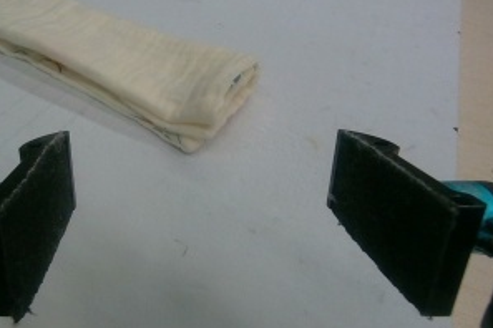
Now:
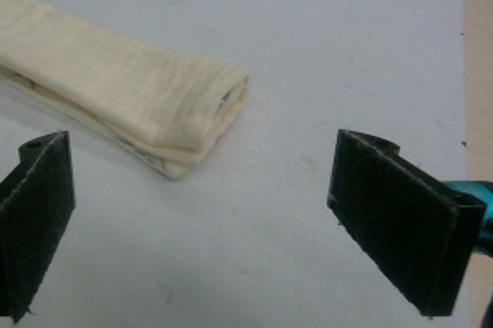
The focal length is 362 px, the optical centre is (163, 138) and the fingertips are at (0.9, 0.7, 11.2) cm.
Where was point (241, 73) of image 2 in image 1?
[251, 60]
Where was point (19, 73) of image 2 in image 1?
[48, 57]
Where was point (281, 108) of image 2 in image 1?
[287, 94]
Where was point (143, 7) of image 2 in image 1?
[159, 3]
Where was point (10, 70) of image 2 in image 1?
[40, 54]
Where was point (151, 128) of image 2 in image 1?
[168, 107]
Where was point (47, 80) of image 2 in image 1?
[74, 62]
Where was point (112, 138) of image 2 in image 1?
[132, 116]
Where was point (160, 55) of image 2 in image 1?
[177, 44]
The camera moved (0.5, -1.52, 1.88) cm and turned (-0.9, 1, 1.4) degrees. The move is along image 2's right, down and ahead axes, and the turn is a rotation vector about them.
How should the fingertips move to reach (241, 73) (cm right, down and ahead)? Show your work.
Match in image 1: (251, 60)
Lens distortion: small
Without the rotation = (251, 60) rotated by (0.9, -1, -1.4) degrees = (243, 52)
Parallax in y = 52 − 73 = -21 px
Pixels from centre = 52 − 138 = -86 px
Depth = (focal length × move down − pixels from centre × move ahead) / parallax = (362 × (-1.52) − (-86) × 1.88) / (-21) = (-550.24 − (-161.68)) / (-21) = -388.56 / (-21) = 18.5 cm
Right of the camera = (x − centre x) × depth / focal length = (241 − 163) × 18.5 / 362 = 4.0 cm
Down from the camera = (y − centre y) × depth / focal length = (73 − 138) × 18.5 / 362 = -3.3 cm
From the fingertips = (right, down, depth) − fingertips = (4.0, -3.3, 18.5) − (0.9, 0.7, 11.2) = (3.1, -4.0, 7.3) cm
Between the fingers? no
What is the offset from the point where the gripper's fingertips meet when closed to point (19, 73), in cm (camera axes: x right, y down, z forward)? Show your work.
Match in image 1: (48, 57)
Lens distortion: small
Without the rotation = (48, 57) rotated by (0.9, -1, -1.4) degrees = (39, 53)
Parallax in x = 39 − 19 = 20 px
Pixels from centre = 39 − 163 = -124 px
Depth = (focal length × move right − pixels from centre × move ahead) / parallax = (362 × 0.5 − (-124) × 1.88) / 20 = (181 − (-233.12)) / 20 = 414.12 / 20 = 20.7 cm
Right of the camera = (x − centre x) × depth / focal length = (19 − 163) × 20.7 / 362 = -8.2 cm
Down from the camera = (y − centre y) × depth / focal length = (73 − 138) × 20.7 / 362 = -3.7 cm
From the fingertips = (right, down, depth) − fingertips = (-8.2, -3.7, 20.7) − (0.9, 0.7, 11.2) = (-9.1, -4.4, 9.5) cm
Between the fingers? no
